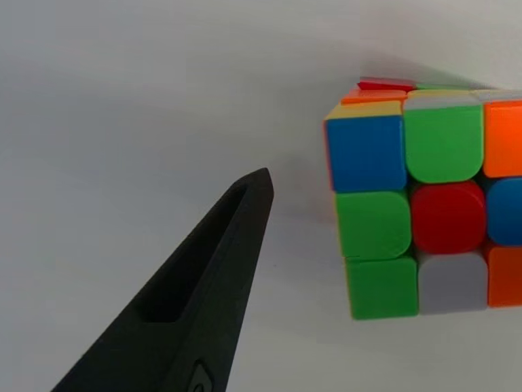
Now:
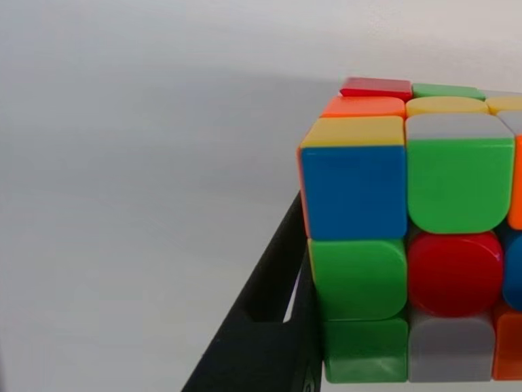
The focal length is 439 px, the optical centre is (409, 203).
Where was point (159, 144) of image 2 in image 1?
[80, 177]
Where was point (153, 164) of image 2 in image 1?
[69, 200]
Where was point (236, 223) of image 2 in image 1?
hidden
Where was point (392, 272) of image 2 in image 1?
moved
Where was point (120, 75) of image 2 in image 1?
[33, 83]
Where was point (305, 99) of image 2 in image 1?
[279, 152]
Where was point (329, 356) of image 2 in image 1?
on the gripper
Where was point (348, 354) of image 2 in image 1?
on the gripper
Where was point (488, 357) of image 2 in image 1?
on the gripper
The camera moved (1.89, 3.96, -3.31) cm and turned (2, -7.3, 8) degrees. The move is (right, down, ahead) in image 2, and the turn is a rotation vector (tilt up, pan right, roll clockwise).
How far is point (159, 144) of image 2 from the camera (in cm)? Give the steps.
In image 1: (80, 177)
Lens distortion: small
With the camera's turn undone = (80, 177) rotated by (-2, 7.3, -8) degrees = (161, 232)
Parallax in y = 232 - 144 = 88 px
Pixels from centre = 232 - 203 = 29 px
Depth = (focal length * move down - pixels from centre * move ahead) / parallax = (439 * 3.96 - 29 * (-3.31)) / 88 = (1738.44 - (-95.99)) / 88 = 1834.43 / 88 = 20.8 cm
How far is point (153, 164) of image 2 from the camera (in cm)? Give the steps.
In image 1: (69, 200)
Lens distortion: too large to triangulate
Estimated depth ~ 21.0 cm
